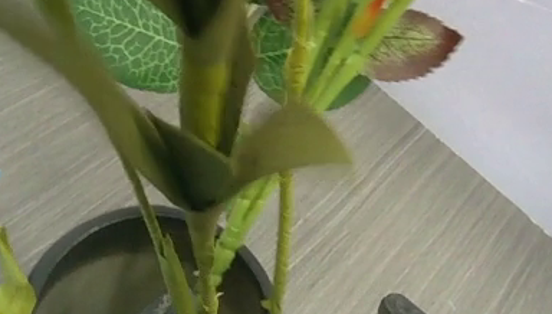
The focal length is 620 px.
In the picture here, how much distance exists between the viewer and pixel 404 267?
470mm

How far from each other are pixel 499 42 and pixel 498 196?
13.4cm

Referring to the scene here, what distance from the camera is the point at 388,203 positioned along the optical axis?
50.5 centimetres

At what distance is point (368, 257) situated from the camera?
0.46 m

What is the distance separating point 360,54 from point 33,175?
32.4 cm

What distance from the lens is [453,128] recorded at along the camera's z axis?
0.58 m

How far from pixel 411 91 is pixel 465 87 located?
0.05 metres

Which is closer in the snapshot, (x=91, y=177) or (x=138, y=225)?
(x=138, y=225)

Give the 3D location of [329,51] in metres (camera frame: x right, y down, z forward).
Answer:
(0.013, -0.025, 0.151)

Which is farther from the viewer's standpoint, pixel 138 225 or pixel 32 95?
pixel 32 95

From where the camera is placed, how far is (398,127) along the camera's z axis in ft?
1.85

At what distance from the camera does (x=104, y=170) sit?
435 millimetres

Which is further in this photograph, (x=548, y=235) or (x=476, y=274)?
(x=548, y=235)

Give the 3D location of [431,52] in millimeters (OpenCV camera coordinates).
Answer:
(39, -26, 158)

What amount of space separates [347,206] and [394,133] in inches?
4.14

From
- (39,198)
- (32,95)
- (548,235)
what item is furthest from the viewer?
(548,235)

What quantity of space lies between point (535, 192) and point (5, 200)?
44.1cm

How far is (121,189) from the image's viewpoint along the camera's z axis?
1.410 feet

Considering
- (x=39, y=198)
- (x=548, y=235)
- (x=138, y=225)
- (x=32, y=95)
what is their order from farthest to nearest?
(x=548, y=235), (x=32, y=95), (x=39, y=198), (x=138, y=225)

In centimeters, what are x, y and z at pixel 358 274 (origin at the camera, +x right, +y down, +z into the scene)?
(6.1, 8.7, 45.2)

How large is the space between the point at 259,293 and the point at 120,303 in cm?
4.1

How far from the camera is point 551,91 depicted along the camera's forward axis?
519 mm

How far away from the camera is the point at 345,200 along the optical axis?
0.49 meters
